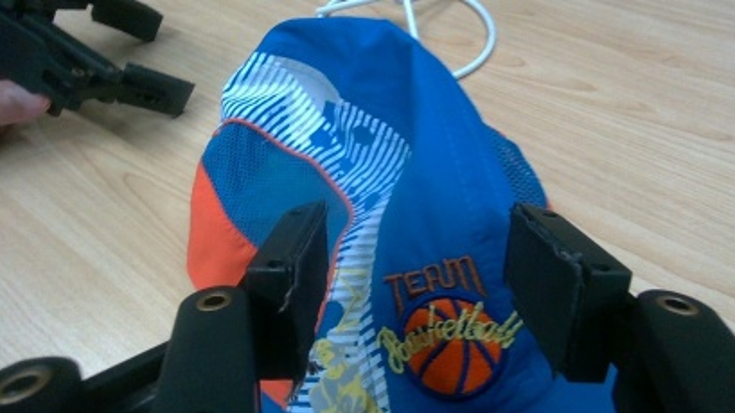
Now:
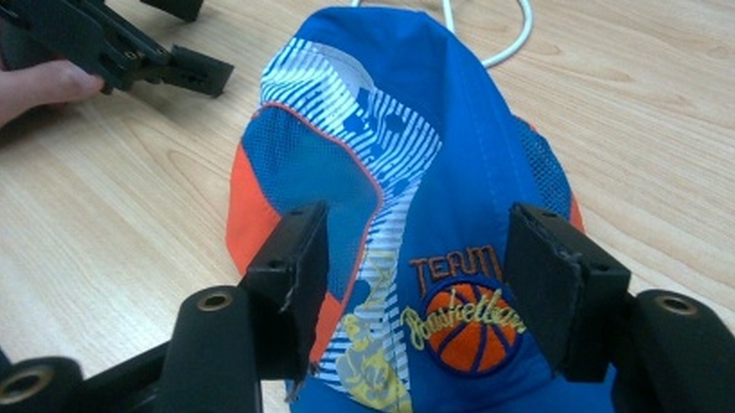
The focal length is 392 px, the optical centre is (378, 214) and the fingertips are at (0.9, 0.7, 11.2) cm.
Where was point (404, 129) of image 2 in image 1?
[373, 141]
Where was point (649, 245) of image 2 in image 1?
[625, 249]
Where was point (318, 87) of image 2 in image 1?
[283, 101]
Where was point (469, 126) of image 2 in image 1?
[440, 134]
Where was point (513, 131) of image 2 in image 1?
[484, 138]
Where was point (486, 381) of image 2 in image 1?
[472, 403]
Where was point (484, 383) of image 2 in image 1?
[470, 405]
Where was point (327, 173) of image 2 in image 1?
[294, 190]
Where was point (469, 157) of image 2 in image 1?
[442, 165]
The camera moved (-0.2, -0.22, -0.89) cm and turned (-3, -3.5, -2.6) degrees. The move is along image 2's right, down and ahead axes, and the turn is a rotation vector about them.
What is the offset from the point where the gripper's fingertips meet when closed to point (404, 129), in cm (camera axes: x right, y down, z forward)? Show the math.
Same point in image 1: (373, 141)
Lens distortion: small
Without the rotation = (373, 141) rotated by (3, 3.5, 2.6) degrees = (401, 120)
Shift in y = 120 - 129 = -9 px, too small to triangulate
Depth by eye ≈ 18.8 cm
Right of the camera = (x - centre x) * depth / focal length = (404 - 378) * 18.8 / 392 = 1.2 cm
Down from the camera = (y - centre y) * depth / focal length = (129 - 214) * 18.8 / 392 = -4.1 cm
Offset = (right, down, depth) - fingertips = (1.2, -4.1, 18.8) - (0.9, 0.7, 11.2) = (0.3, -4.8, 7.6) cm
Would closing now pinch that exact spot? no
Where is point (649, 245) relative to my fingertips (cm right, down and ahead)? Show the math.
Same point in image 1: (625, 249)
Lens distortion: small
Without the rotation = (625, 249) rotated by (3, 3.5, 2.6) degrees = (657, 242)
Shift in x = 657 - 649 = 8 px, too small to triangulate
Depth by eye ≈ 20.3 cm
Right of the camera ≈ 14.2 cm
Down from the camera ≈ 1.6 cm
Offset = (right, down, depth) - fingertips = (14.2, 1.6, 20.3) - (0.9, 0.7, 11.2) = (13.3, 0.9, 9.1) cm
Would closing now pinch that exact spot? no
